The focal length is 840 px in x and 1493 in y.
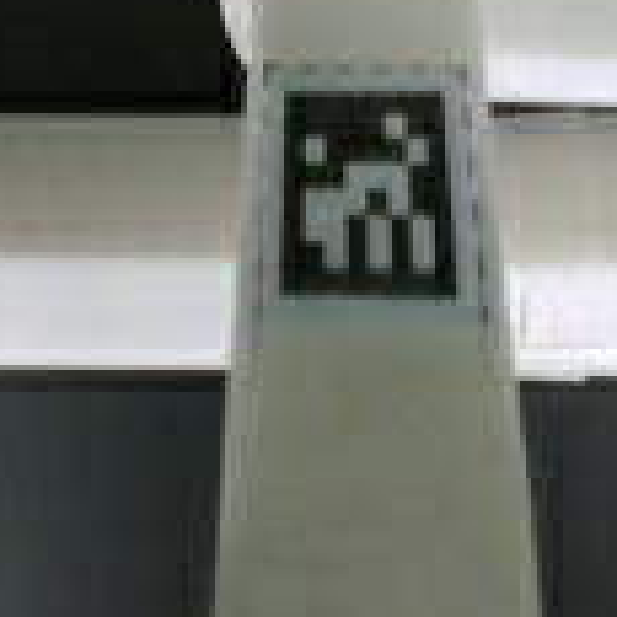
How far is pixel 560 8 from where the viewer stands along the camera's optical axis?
0.18 metres

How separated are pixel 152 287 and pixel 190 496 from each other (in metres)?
0.09

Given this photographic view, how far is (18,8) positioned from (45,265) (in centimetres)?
3.6

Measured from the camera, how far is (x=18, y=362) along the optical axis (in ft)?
0.67

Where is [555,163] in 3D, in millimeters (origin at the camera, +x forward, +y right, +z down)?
(198, 58, -19)

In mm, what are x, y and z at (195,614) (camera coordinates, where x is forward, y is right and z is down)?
(299, -40, 61)

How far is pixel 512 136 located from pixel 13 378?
0.15 metres

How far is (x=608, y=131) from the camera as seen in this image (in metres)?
0.20

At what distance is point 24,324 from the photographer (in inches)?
7.89

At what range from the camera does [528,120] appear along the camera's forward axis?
20.3 centimetres

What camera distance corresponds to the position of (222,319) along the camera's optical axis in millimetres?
197

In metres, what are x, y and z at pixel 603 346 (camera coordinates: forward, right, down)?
(0.194, 0.068, 0.005)

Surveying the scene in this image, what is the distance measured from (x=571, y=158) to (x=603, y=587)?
0.11m

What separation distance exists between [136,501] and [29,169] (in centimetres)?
8.8

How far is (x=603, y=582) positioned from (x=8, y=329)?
19.1cm

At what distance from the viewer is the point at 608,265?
0.611ft

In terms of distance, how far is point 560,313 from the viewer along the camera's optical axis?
0.19m

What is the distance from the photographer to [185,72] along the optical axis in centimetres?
20.7
